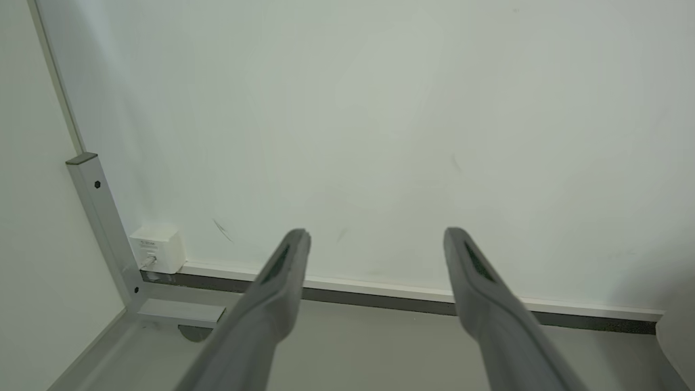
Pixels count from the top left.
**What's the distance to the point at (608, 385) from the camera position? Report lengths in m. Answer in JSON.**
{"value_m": 0.569}

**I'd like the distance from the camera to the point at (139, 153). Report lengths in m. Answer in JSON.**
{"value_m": 0.669}

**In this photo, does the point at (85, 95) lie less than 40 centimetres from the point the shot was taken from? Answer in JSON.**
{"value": false}

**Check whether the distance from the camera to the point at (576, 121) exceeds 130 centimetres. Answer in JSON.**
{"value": false}

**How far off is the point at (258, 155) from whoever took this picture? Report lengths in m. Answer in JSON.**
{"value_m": 0.633}

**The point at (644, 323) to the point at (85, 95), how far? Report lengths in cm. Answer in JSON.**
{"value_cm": 125.4}

